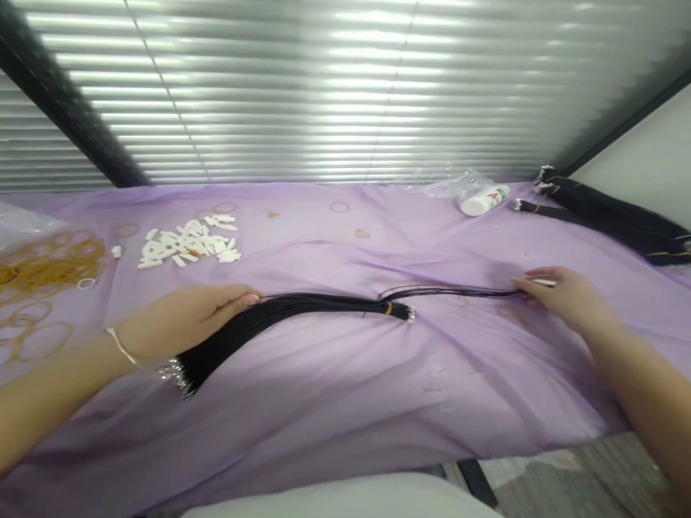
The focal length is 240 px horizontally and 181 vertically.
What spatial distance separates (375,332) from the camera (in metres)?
0.321

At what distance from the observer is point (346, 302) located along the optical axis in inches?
11.72

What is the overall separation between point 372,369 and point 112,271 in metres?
0.419

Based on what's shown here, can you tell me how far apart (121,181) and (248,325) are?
498 millimetres

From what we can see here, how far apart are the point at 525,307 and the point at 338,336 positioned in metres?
0.292

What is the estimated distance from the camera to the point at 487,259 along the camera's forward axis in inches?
17.44

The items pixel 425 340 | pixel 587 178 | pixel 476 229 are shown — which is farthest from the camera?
pixel 587 178

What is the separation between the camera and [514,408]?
281 millimetres

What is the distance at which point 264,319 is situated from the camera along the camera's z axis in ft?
0.959

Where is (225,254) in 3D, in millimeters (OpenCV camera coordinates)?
(-200, -9, 370)

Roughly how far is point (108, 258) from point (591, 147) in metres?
1.056

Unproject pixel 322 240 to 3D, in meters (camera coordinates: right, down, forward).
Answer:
(-0.044, -0.045, 0.426)

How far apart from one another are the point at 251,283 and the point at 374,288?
18.6 cm

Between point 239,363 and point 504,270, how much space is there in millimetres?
443

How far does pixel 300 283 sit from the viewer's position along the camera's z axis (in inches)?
13.97

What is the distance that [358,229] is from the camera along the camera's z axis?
456mm

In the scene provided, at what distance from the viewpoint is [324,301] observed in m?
0.294

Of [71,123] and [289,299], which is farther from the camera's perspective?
[71,123]

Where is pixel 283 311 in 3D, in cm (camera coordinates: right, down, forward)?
(-8.1, 9.0, 29.6)

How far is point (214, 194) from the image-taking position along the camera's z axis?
47.2cm

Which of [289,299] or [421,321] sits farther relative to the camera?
[421,321]

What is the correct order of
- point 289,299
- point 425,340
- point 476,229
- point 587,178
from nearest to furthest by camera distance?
point 289,299 → point 425,340 → point 476,229 → point 587,178
